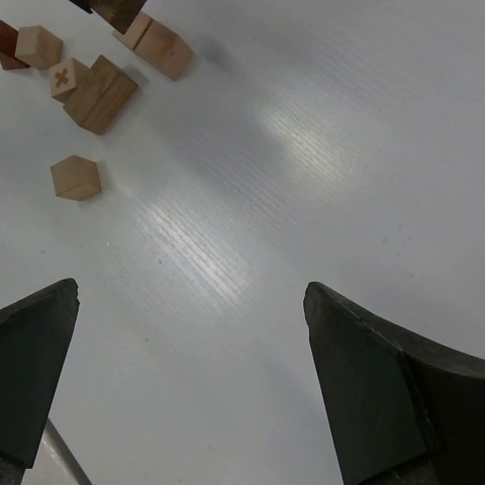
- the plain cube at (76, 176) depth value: 34.8 centimeters
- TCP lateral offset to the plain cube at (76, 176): left by 10.8 centimeters
